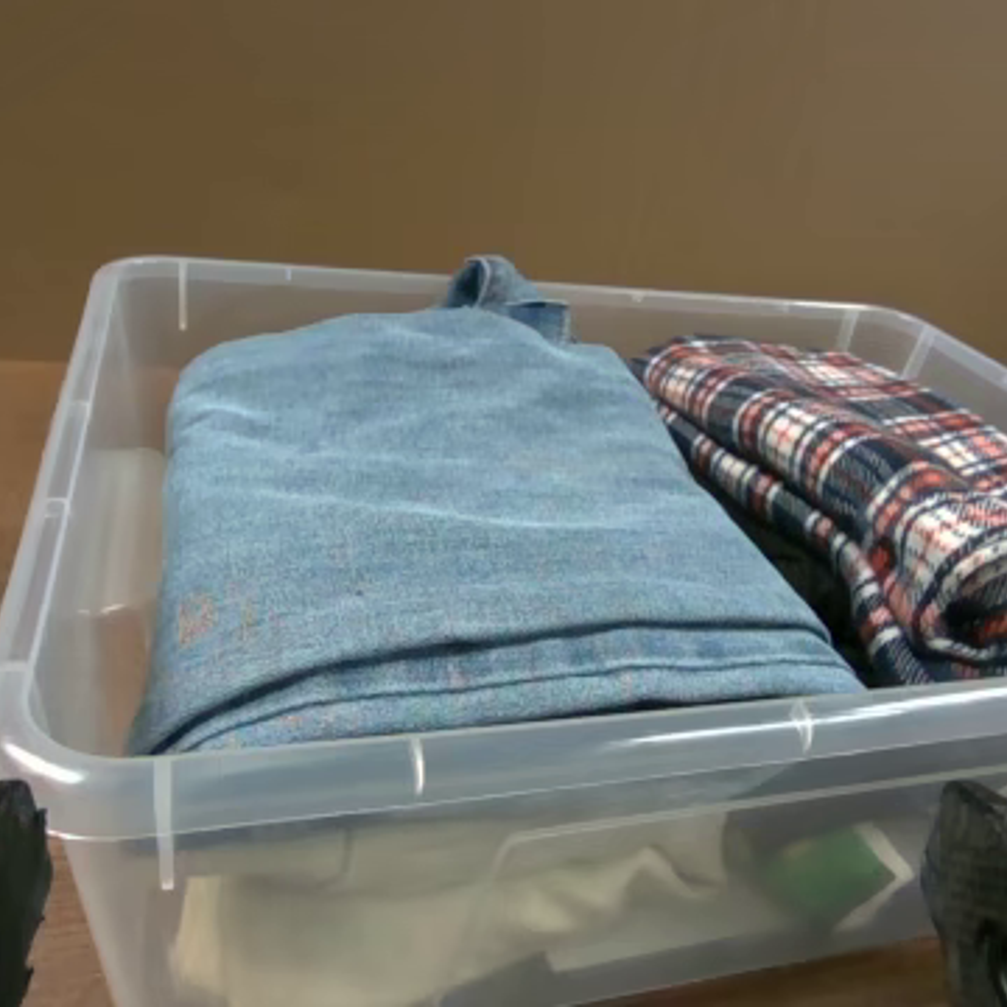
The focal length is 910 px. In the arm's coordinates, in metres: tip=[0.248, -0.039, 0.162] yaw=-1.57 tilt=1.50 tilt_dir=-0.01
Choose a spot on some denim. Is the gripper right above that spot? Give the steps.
Denim: pixel (434, 518)
Where the gripper would land: below the picture
Gap right in the picture ~ -0.008 m
Gap up in the picture ~ 0.149 m
Picture right, in the arm's axes = (cos(yaw), sin(yaw)) = (cos(-1.57), sin(-1.57)) = (0.001, -1.000)
Picture up, in the arm's axes = (-sin(yaw), cos(yaw)) = (1.000, 0.001)
Move = gap right * picture right + gap up * picture up = -0.008 * (0.001, -1.000) + 0.149 * (1.000, 0.001) = (0.149, 0.008) m
New position = tip + move = (0.248, -0.039) + (0.149, 0.008) = (0.397, -0.031) m
Length of the move = sqrt(0.149**2 + 0.008**2) = 0.149 m
Lined up (within 0.02 m)? 0.149 >= 0.02, so no
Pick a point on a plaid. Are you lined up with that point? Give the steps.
Plaid: pixel (941, 518)
Where the gripper would land: below the picture
Gap right in the picture ~ 0.132 m
Gap up in the picture ~ 0.152 m
Picture right, in the arm's axes = (cos(yaw), sin(yaw)) = (cos(-1.57), sin(-1.57)) = (0.001, -1.000)
Picture up, in the arm's axes = (-sin(yaw), cos(yaw)) = (1.000, 0.001)
Move = gap right * picture right + gap up * picture up = 0.132 * (0.001, -1.000) + 0.152 * (1.000, 0.001) = (0.152, -0.132) m
New position = tip + move = (0.248, -0.039) + (0.152, -0.132) = (0.400, -0.171) m
Length of the move = sqrt(0.152**2 + (-0.132)**2) = 0.201 m
Lined up (within 0.02 m)? 0.201 >= 0.02, so no
